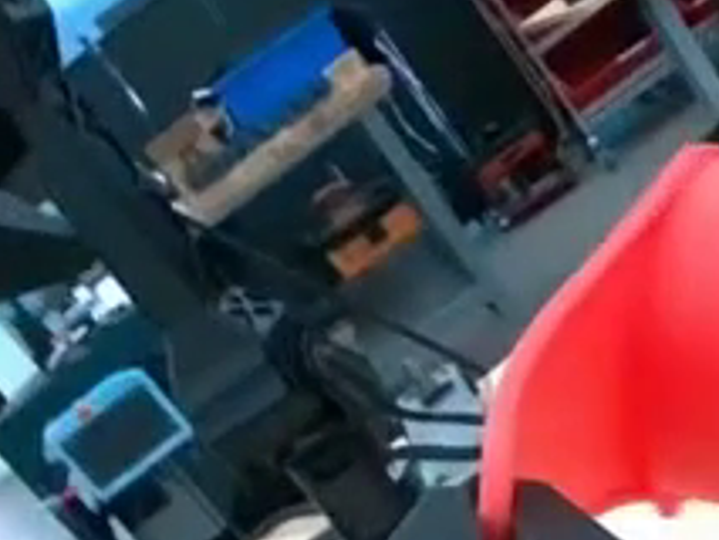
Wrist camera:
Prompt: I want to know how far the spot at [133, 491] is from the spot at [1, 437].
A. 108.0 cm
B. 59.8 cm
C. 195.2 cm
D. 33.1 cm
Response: D

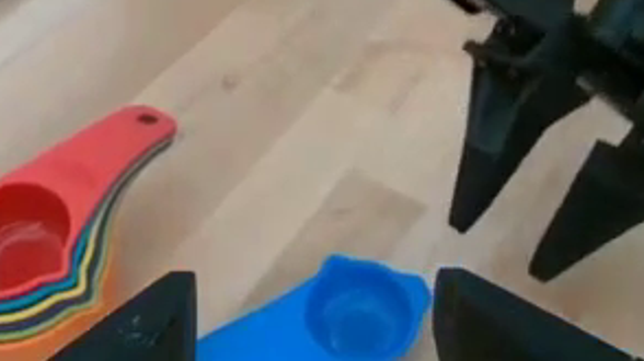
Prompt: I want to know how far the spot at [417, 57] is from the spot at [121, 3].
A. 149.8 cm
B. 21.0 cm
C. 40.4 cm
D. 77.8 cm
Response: B

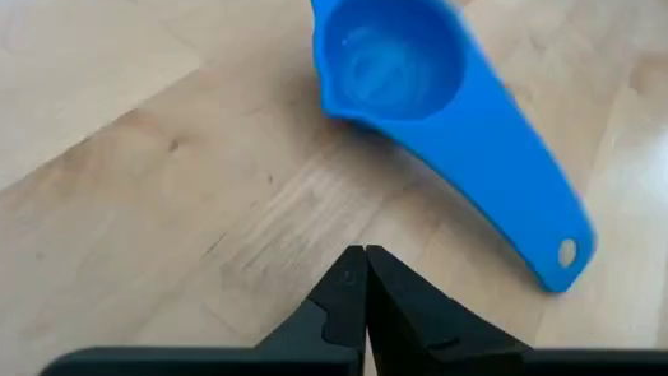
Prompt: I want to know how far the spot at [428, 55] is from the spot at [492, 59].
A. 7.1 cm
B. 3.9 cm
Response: A

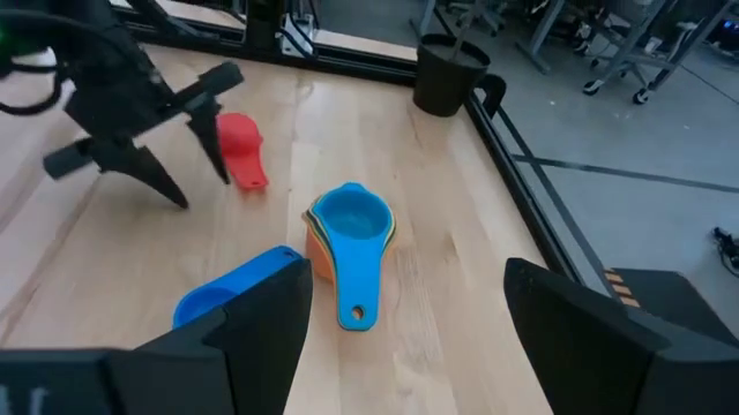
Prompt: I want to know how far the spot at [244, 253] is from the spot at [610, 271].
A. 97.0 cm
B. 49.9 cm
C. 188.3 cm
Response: C

